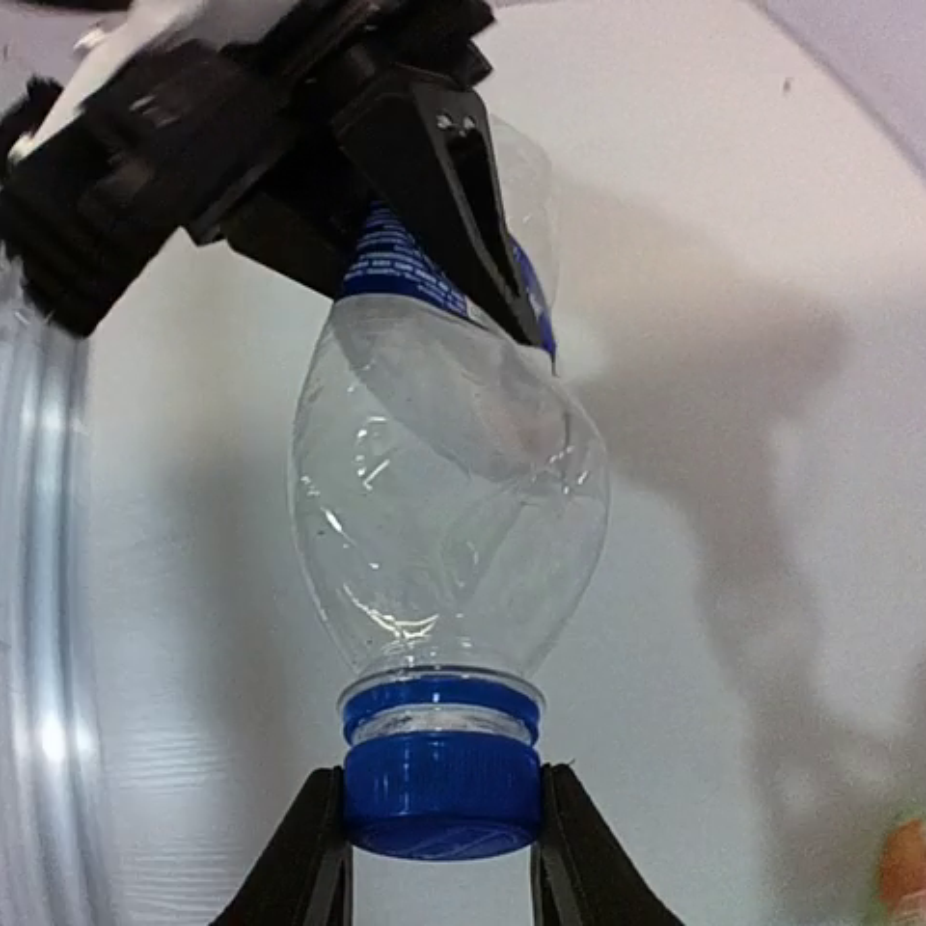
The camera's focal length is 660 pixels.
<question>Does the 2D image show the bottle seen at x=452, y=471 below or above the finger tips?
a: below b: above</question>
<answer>b</answer>
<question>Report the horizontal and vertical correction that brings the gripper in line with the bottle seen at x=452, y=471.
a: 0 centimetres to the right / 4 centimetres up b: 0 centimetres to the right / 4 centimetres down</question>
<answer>a</answer>
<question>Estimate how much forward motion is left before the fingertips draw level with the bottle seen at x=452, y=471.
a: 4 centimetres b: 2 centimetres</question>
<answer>a</answer>
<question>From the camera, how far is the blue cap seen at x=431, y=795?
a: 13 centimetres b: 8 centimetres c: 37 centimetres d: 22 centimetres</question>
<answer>b</answer>
